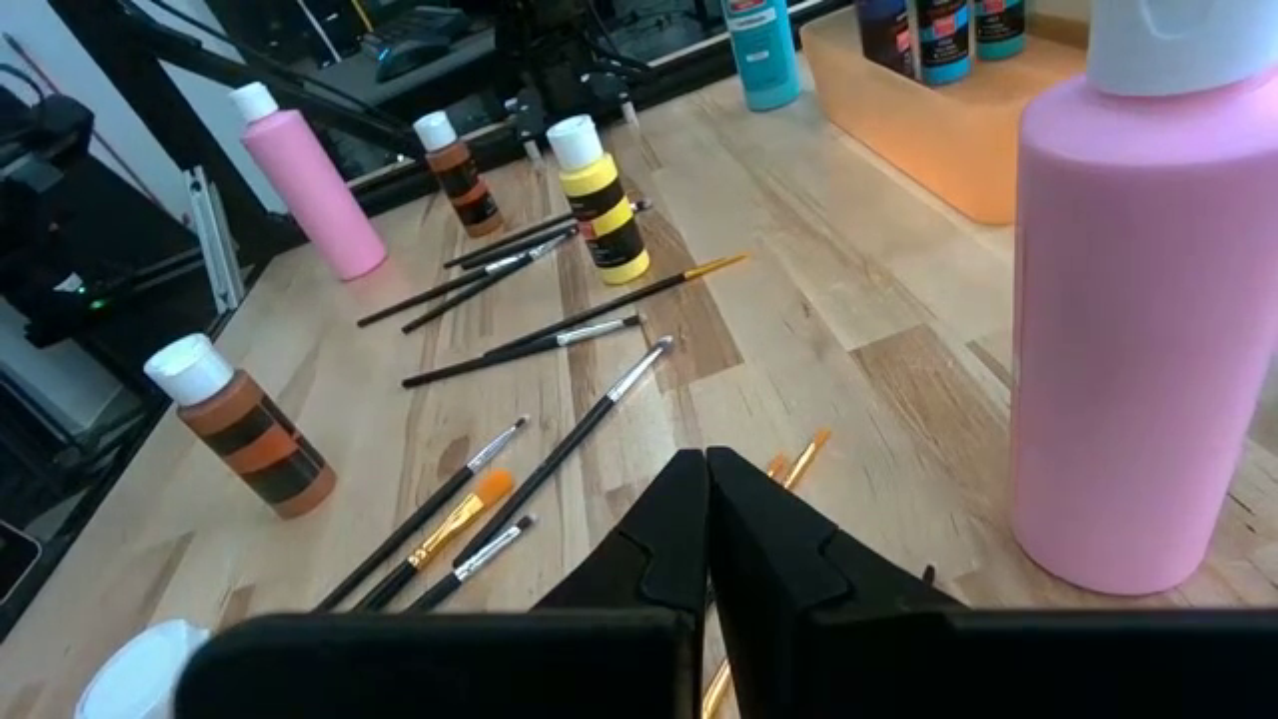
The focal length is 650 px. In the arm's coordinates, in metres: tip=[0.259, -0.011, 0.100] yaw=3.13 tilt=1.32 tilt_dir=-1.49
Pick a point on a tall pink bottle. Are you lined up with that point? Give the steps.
Tall pink bottle: pixel (1147, 212)
Spot straight below the gripper: below the picture
Offset right in the picture ≈ 0.087 m
Offset up in the picture ≈ 0.034 m
Picture right, in the arm's axes = (cos(yaw), sin(yaw)) = (cos(3.13), sin(3.13)) = (-1.000, 0.012)
Picture up, in the arm's axes = (-sin(yaw), cos(yaw)) = (-0.012, -1.000)
Move = offset right × picture right + offset up × picture up = 0.087 × (-1.000, 0.012) + 0.034 × (-0.012, -1.000) = (-0.087, -0.033) m
New position = tip + move = (0.259, -0.011) + (-0.087, -0.033) = (0.172, -0.044) m
Distance to move = √((-0.087)² + (-0.033)²) = 0.093 m
Lined up (within 0.02 m)? 0.093 ≥ 0.02, so no
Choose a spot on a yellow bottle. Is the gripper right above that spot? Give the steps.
Yellow bottle: pixel (588, 168)
Spot straight below the gripper: below the picture
Offset right in the picture ≈ -0.062 m
Offset up in the picture ≈ 0.282 m
Picture right, in the arm's axes = (cos(yaw), sin(yaw)) = (cos(3.13), sin(3.13)) = (-1.000, 0.012)
Picture up, in the arm's axes = (-sin(yaw), cos(yaw)) = (-0.012, -1.000)
Move = offset right × picture right + offset up × picture up = -0.062 × (-1.000, 0.012) + 0.282 × (-0.012, -1.000) = (0.059, -0.283) m
New position = tip + move = (0.259, -0.011) + (0.059, -0.283) = (0.318, -0.294) m
Distance to move = √(0.059² + (-0.283)²) = 0.289 m
Lined up (within 0.02 m)? 0.289 ≥ 0.02, so no
